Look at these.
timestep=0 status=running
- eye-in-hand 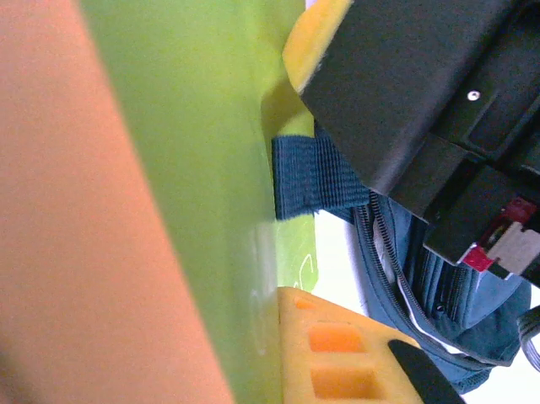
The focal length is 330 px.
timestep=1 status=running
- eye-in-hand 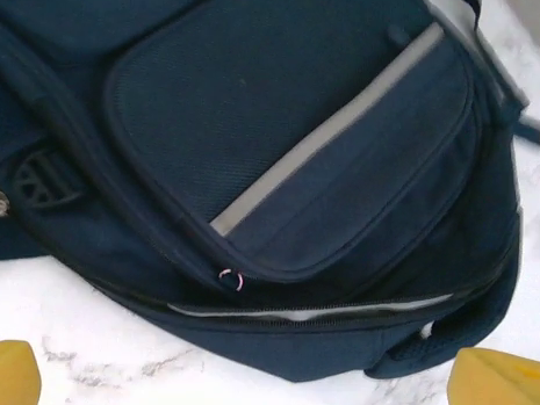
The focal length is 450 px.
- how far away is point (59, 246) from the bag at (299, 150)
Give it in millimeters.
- 136 millimeters
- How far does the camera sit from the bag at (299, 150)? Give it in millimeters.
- 253 millimeters
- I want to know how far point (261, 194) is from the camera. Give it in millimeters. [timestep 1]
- 237 millimeters
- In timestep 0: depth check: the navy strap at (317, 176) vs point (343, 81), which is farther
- the navy strap at (317, 176)
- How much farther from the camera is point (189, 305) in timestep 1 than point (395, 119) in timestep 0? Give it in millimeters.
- 141 millimeters
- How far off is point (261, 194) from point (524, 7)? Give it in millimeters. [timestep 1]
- 412 millimeters
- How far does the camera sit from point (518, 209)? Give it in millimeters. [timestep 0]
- 70 millimeters
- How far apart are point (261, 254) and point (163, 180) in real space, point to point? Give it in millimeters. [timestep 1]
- 61 millimeters
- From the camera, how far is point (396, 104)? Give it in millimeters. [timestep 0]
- 78 millimeters
